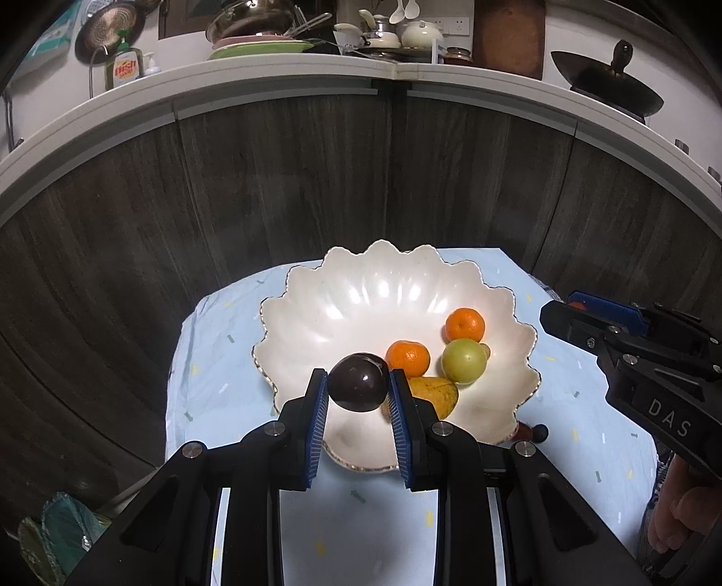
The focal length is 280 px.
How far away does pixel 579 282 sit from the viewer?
1.316 ft

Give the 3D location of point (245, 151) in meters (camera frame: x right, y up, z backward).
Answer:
(-0.169, 0.233, -0.345)

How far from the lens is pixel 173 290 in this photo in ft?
1.219

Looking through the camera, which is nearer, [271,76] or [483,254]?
[271,76]

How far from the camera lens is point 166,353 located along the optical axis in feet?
1.331

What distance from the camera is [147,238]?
30.0 centimetres

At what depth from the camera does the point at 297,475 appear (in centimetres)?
6.1

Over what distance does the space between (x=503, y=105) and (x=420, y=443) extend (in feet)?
1.728

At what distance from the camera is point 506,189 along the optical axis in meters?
0.429

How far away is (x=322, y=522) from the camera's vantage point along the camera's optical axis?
0.593 feet

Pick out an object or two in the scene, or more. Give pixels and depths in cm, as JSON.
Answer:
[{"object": "yellow pear", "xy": [436, 393], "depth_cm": 23.5}, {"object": "white scalloped bowl", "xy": [361, 298], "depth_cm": 35.4}, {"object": "dark purple round fruit", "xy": [359, 382], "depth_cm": 10.9}, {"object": "green fruit", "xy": [464, 361], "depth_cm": 25.1}]

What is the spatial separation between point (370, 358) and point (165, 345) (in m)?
0.445

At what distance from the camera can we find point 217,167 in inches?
12.91

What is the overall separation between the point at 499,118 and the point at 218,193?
1.592 ft

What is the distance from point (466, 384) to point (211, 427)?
0.271m

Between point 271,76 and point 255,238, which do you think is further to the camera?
point 255,238

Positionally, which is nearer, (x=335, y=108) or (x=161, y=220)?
(x=161, y=220)

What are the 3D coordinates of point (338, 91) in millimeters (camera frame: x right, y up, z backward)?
(-35, 388, -388)
